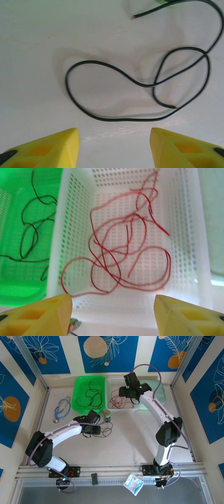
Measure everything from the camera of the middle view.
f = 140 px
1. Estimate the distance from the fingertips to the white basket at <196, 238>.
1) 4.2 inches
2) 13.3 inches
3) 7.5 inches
3
